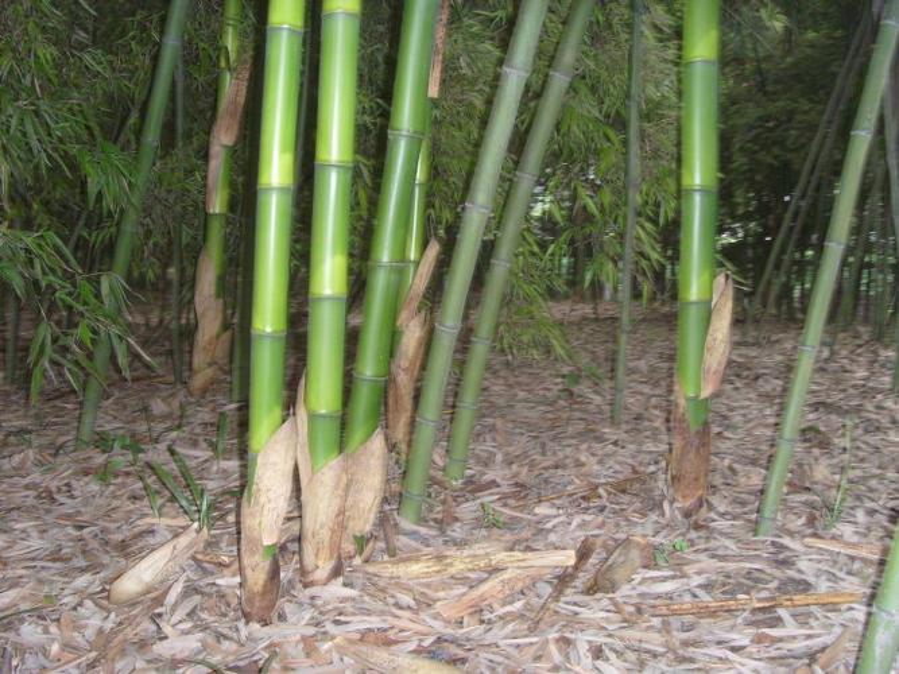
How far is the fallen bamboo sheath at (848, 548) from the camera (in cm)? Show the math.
Endpoints: (802, 541), (884, 554)
Physical span ≈ 16.0 cm
Apparent span = √((884 - 802)² + (554 - 541)²) = 83 px
Focal length ≈ 830 px
Distance = focal length · physical span / apparent span = 830 · 16.0 / 83 = 160.0 cm
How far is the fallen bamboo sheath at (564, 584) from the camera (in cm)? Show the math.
Endpoints: (594, 537), (534, 629)
Physical span ≈ 20.1 cm
Apparent span = √((594 - 534)² + (629 - 537)²) = 110 px
Distance = focal length · physical span / apparent span = 830 · 20.1 / 110 = 151.7 cm
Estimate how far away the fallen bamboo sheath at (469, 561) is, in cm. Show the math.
Endpoints: (362, 570), (575, 553)
Physical span ≈ 39.1 cm
Apparent span = √((575 - 362)² + (570 - 553)²) = 214 px
Distance = focal length · physical span / apparent span = 830 · 39.1 / 214 = 151.6 cm
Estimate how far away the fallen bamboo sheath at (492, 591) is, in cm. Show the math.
Endpoints: (443, 619), (546, 568)
Physical span ≈ 19.9 cm
Apparent span = √((546 - 443)² + (619 - 568)²) = 115 px
Distance = focal length · physical span / apparent span = 830 · 19.9 / 115 = 143.6 cm
